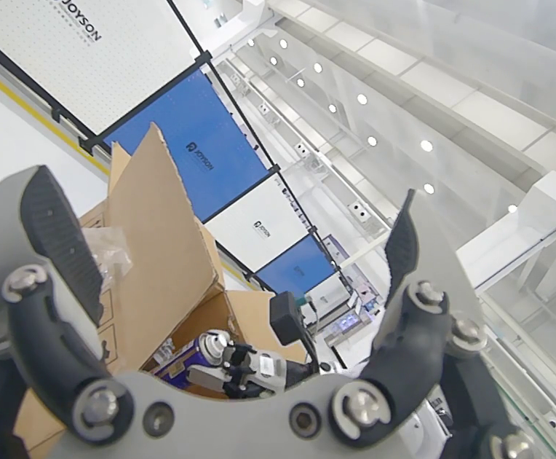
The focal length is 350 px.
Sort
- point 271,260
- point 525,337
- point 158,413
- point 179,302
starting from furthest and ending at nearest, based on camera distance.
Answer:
1. point 525,337
2. point 271,260
3. point 179,302
4. point 158,413

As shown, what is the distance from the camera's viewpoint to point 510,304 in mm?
7975

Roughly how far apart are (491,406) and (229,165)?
10.773ft

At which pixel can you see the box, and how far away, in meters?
[155,242], 0.330 meters

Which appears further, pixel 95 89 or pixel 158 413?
pixel 95 89

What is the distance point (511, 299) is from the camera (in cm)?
800.8

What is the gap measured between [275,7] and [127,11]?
7078mm

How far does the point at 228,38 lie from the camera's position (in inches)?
307.33

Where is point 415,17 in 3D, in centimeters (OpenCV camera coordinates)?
(255.6, -386.7, 613.5)

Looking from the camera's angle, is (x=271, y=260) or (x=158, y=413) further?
(x=271, y=260)

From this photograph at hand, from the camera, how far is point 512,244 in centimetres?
581.6

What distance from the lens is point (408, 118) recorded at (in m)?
7.18

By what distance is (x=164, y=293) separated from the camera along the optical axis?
0.29 metres

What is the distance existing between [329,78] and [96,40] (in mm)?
7102

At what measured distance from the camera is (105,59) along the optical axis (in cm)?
203.9

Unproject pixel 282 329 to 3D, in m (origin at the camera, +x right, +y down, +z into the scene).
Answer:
(0.005, 0.112, 0.418)

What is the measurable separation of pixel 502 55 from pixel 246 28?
5341 millimetres

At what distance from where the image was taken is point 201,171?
316.5cm
